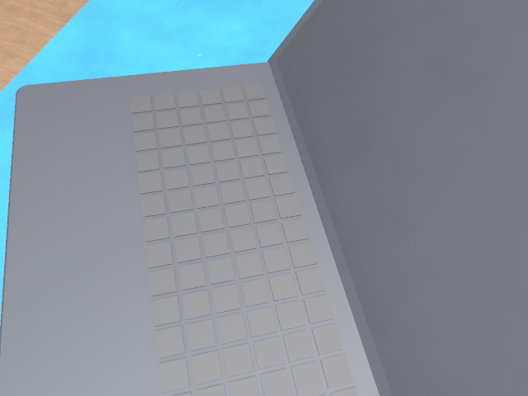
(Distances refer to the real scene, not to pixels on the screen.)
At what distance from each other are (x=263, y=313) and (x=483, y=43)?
19.8 centimetres

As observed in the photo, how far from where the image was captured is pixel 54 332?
0.24m

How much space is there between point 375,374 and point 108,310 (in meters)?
0.17

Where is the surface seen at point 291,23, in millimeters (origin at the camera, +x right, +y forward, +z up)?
(28, 420, 179)

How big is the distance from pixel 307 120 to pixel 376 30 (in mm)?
81

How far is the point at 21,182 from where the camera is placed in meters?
0.29

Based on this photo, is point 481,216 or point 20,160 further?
point 20,160

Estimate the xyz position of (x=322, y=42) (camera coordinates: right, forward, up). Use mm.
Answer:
(45, 315, 120)

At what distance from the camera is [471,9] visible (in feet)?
0.72

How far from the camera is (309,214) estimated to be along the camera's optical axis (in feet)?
0.98

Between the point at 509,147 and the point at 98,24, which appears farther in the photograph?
the point at 98,24

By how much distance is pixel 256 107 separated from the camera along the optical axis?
34.3 centimetres

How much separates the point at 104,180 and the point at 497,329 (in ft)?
0.85

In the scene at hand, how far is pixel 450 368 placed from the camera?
0.21 m

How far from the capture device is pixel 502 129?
7.94 inches

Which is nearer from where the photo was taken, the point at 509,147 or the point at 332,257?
the point at 509,147

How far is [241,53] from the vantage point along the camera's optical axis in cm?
39.1

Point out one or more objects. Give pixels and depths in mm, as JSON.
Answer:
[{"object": "laptop", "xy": [281, 216], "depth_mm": 294}]
